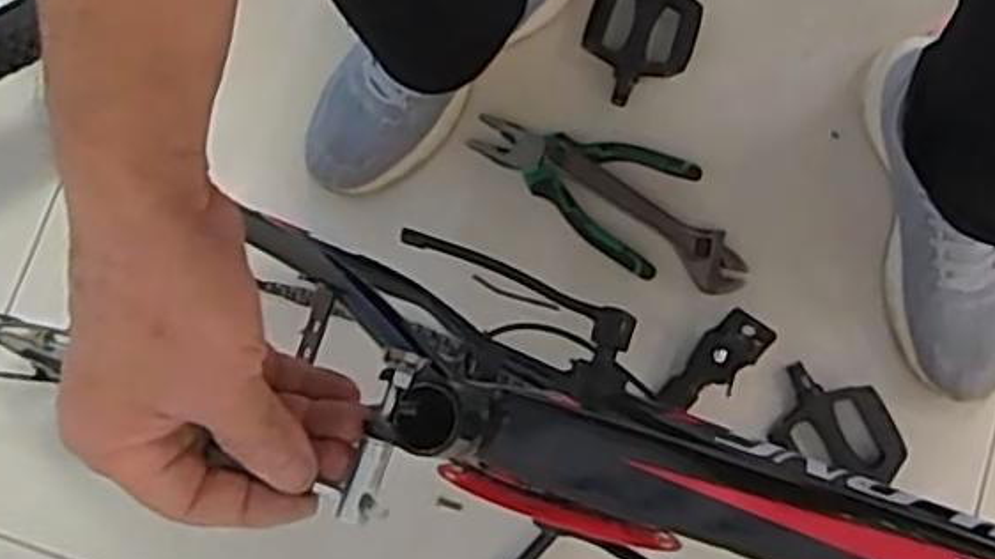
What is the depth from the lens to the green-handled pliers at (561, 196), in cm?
81.8
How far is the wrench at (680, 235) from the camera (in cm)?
81.3
